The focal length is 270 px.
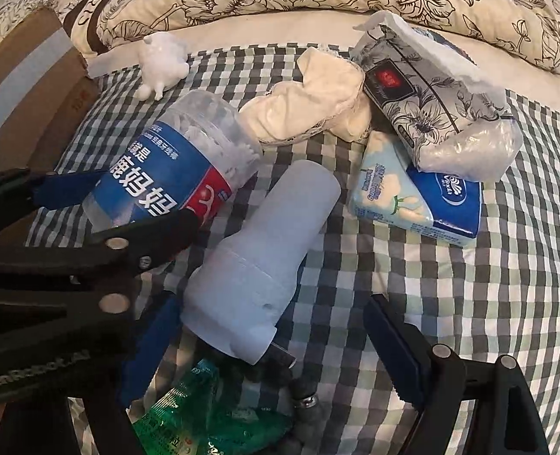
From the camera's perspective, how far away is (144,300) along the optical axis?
0.14 metres

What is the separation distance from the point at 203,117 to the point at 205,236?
67 mm

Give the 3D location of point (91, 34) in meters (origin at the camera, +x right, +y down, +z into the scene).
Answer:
(-0.326, -0.335, 0.279)

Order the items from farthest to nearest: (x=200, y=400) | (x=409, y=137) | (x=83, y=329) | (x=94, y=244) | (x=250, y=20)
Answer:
1. (x=250, y=20)
2. (x=409, y=137)
3. (x=200, y=400)
4. (x=94, y=244)
5. (x=83, y=329)

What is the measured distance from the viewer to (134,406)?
11.3 cm

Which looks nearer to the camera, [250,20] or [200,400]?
[200,400]

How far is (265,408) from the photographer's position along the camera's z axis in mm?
110

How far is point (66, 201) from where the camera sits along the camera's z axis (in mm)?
111

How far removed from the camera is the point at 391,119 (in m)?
0.13

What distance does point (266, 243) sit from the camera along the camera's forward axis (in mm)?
111

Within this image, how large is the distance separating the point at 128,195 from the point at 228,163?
4.9cm

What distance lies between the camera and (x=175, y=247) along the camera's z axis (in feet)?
0.34

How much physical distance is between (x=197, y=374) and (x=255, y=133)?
0.448ft

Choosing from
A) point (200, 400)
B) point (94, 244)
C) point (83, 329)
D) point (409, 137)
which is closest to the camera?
point (83, 329)

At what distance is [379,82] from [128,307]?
6.52 inches

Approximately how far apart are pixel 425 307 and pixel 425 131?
90 millimetres

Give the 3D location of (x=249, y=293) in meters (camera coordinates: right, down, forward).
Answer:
(-0.012, 0.026, 0.102)

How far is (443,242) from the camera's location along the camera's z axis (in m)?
0.13

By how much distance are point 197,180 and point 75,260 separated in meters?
0.07

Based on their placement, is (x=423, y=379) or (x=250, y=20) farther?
(x=250, y=20)

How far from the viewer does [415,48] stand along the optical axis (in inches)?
3.25

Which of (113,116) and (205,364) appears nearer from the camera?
(205,364)

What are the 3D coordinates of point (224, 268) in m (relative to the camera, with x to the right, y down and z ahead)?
(-0.023, 0.017, 0.106)
